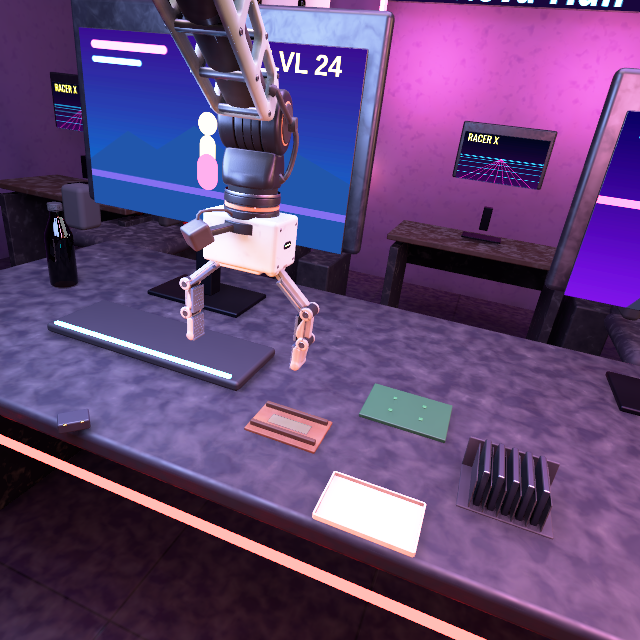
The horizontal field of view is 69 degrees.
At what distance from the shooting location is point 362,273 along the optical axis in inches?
157.91

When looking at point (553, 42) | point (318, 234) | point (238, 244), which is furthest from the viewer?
point (553, 42)

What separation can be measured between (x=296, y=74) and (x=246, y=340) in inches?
23.08

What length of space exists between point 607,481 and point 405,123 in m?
3.231

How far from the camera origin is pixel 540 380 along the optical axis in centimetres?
106.2

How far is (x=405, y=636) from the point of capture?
123.4 cm

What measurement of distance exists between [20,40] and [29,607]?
3.548 metres

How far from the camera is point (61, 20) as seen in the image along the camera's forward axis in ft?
11.142

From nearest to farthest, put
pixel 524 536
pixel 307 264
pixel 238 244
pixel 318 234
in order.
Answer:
pixel 238 244 < pixel 524 536 < pixel 318 234 < pixel 307 264

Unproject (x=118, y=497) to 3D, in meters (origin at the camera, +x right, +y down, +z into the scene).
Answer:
(-0.675, 0.595, 1.547)

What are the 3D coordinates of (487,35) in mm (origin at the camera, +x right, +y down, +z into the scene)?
(1127, -1914, 3106)

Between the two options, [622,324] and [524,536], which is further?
[622,324]

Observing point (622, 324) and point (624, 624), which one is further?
point (622, 324)

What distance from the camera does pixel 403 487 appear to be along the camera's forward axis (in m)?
0.706

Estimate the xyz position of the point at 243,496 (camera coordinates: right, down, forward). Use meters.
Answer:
(-0.109, 0.252, 0.660)

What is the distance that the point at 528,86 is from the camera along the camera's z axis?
312.6 centimetres

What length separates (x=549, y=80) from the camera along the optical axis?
10.082 feet

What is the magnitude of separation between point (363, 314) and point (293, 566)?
760 mm

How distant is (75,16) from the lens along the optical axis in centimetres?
114.1

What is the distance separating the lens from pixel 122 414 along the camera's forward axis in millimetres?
791

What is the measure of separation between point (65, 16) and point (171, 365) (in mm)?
3771

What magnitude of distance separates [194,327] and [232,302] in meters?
0.639

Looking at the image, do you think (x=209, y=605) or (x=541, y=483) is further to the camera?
(x=209, y=605)
